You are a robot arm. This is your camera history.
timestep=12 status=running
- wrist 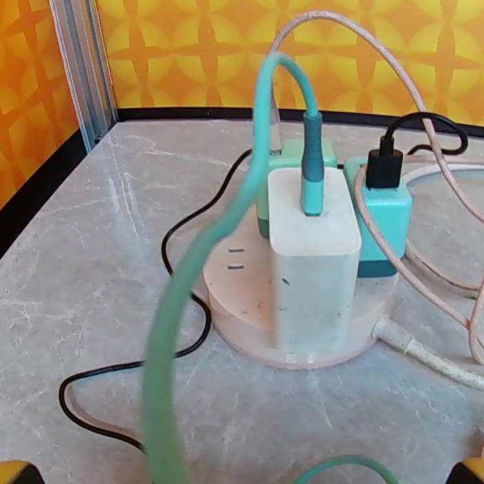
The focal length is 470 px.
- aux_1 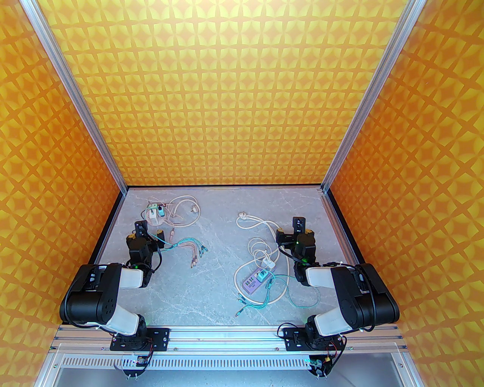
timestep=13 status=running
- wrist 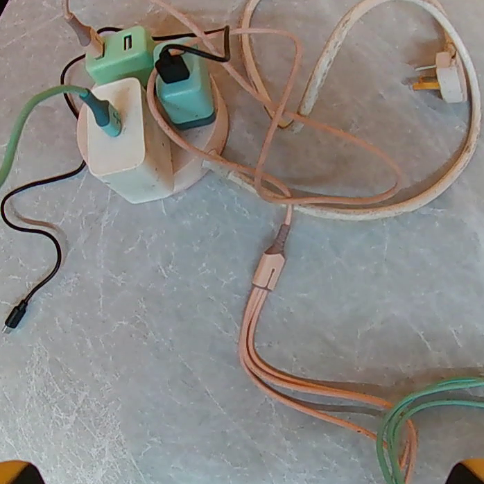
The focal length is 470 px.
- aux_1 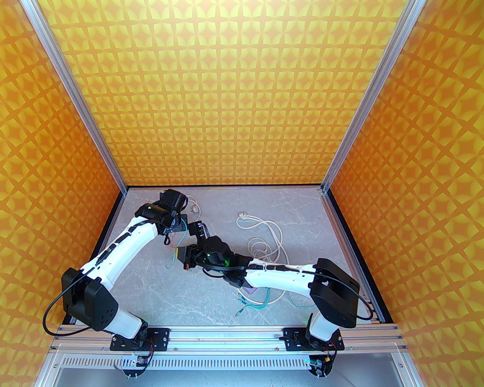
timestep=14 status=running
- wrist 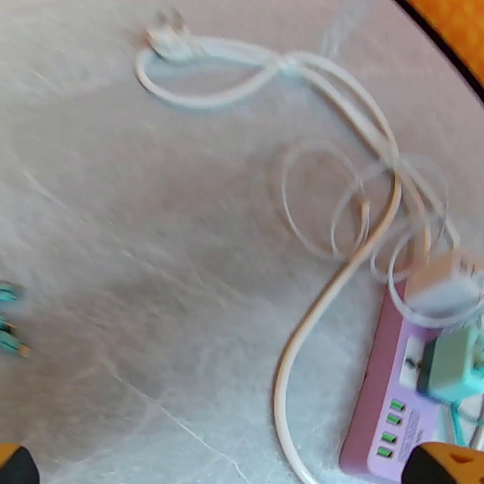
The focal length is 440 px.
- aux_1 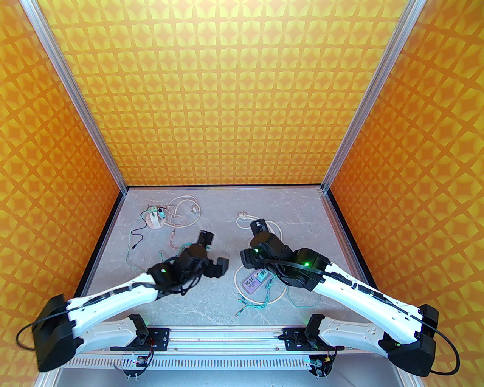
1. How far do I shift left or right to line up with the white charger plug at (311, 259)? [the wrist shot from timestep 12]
Maybe 36 mm to the right.
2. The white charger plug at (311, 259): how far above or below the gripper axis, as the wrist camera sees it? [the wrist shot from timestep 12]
Nudge it 9 mm up.
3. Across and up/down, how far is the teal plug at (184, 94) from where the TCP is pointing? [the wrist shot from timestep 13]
12 mm to the left and 51 mm up.
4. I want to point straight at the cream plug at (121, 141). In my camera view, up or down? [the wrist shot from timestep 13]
Up.
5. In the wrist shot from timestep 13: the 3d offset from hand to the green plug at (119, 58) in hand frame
Move the gripper 50 mm to the left, 72 mm up and 209 mm forward.
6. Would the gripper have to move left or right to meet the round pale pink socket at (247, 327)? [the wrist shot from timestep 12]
That's right.
